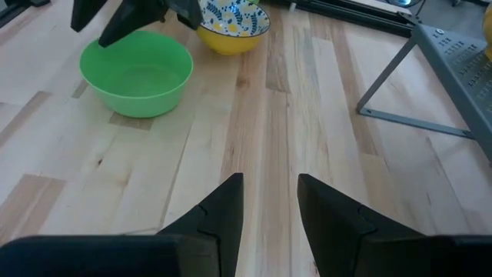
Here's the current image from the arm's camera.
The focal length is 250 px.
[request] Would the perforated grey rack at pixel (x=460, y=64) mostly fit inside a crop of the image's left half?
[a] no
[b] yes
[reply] [a]
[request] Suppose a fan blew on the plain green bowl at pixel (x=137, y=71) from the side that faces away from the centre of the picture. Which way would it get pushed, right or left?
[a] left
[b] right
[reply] [b]
